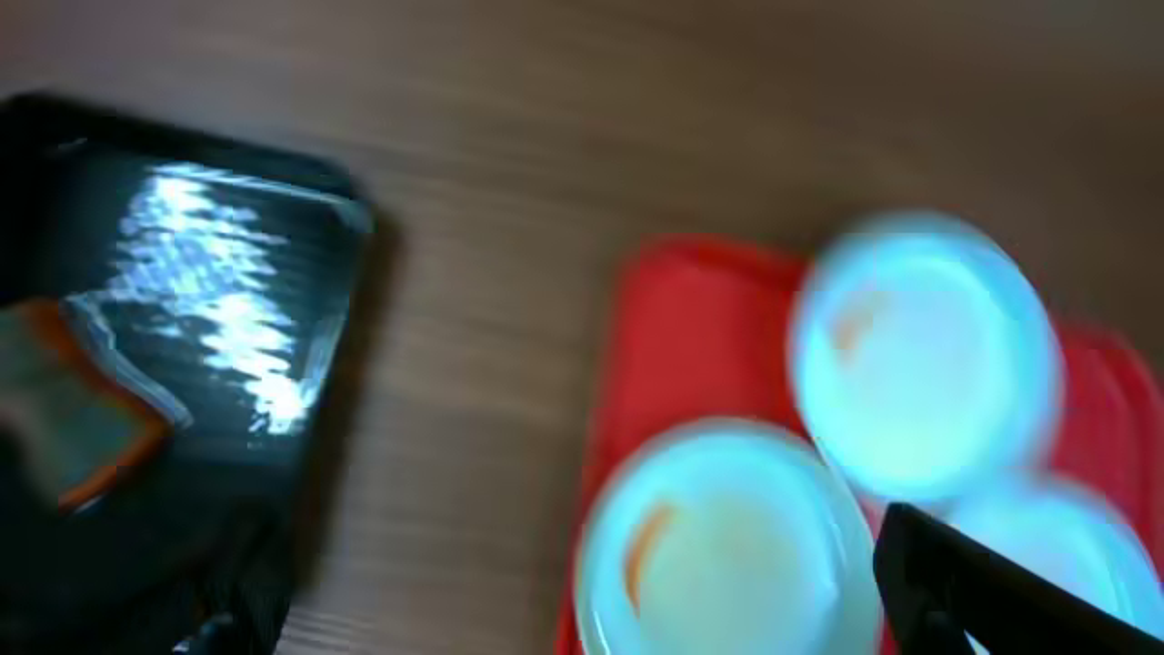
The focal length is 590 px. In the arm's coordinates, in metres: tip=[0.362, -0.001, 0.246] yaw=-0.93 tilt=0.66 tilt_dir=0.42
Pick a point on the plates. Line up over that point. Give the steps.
Plates: at (728, 548)
Going straight down, the gripper lands at: (504, 465)
Offset right in the picture ≈ 0.137 m
Offset up in the picture ≈ -0.049 m
Picture right, in the arm's axes = (cos(yaw), sin(yaw)) = (cos(-0.93), sin(-0.93)) = (0.598, -0.802)
Picture up, in the arm's axes = (-sin(yaw), cos(yaw)) = (0.802, 0.598)
Move = offset right · picture right + offset up · picture up = 0.137 · (0.598, -0.802) + (-0.049) · (0.802, 0.598) = (0.043, -0.139) m
Target = tip + move = (0.362, -0.001) + (0.043, -0.139) = (0.405, -0.140) m
Distance to move = √(0.043² + (-0.139)²) = 0.145 m
Already lined up (within 0.02 m)? 0.145 ≥ 0.02, so no
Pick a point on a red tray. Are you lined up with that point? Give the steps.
Red tray: at (655, 310)
Going straight down, the gripper lands at: (504, 465)
Offset right in the picture ≈ 0.092 m
Offset up in the picture ≈ 0.098 m
Picture right, in the arm's axes = (cos(yaw), sin(yaw)) = (cos(-0.93), sin(-0.93)) = (0.598, -0.802)
Picture up, in the arm's axes = (-sin(yaw), cos(yaw)) = (0.802, 0.598)
Move = offset right · picture right + offset up · picture up = 0.092 · (0.598, -0.802) + 0.098 · (0.802, 0.598) = (0.134, -0.015) m
Target = tip + move = (0.362, -0.001) + (0.134, -0.015) = (0.496, -0.016) m
Distance to move = √(0.134² + (-0.015)²) = 0.135 m
Lined up (within 0.02 m)? 0.135 ≥ 0.02, so no
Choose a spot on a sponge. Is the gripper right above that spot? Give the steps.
Sponge: at (64, 410)
Going straight down, the gripper lands at: (504, 465)
Offset right in the picture ≈ -0.225 m
Offset up in the picture ≈ 0.027 m
Picture right, in the arm's axes = (cos(yaw), sin(yaw)) = (cos(-0.93), sin(-0.93)) = (0.598, -0.802)
Picture up, in the arm's axes = (-sin(yaw), cos(yaw)) = (0.802, 0.598)
Move = offset right · picture right + offset up · picture up = -0.225 · (0.598, -0.802) + 0.027 · (0.802, 0.598) = (-0.113, 0.197) m
Target = tip + move = (0.362, -0.001) + (-0.113, 0.197) = (0.249, 0.196) m
Distance to move = √((-0.113)² + 0.197²) = 0.227 m
Lined up (within 0.02 m)? 0.227 ≥ 0.02, so no
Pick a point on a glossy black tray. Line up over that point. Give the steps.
Glossy black tray: at (202, 239)
Going straight down, the gripper lands at: (504, 465)
Offset right in the picture ≈ -0.177 m
Offset up in the picture ≈ 0.126 m
Picture right, in the arm's axes = (cos(yaw), sin(yaw)) = (cos(-0.93), sin(-0.93)) = (0.598, -0.802)
Picture up, in the arm's axes = (-sin(yaw), cos(yaw)) = (0.802, 0.598)
Move = offset right · picture right + offset up · picture up = -0.177 · (0.598, -0.802) + 0.126 · (0.802, 0.598) = (-0.005, 0.217) m
Target = tip + move = (0.362, -0.001) + (-0.005, 0.217) = (0.357, 0.216) m
Distance to move = √((-0.005)² + 0.217²) = 0.217 m
Already lined up (within 0.02 m)? 0.217 ≥ 0.02, so no
